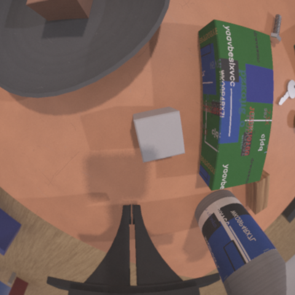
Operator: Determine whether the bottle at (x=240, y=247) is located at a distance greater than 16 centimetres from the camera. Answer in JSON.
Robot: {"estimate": false}
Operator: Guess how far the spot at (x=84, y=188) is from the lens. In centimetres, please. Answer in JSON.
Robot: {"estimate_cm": 15.2}
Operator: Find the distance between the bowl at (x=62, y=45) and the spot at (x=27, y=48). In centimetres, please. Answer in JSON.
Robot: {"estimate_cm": 3.5}
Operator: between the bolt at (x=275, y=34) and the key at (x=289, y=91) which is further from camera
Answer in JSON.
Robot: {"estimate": "key"}
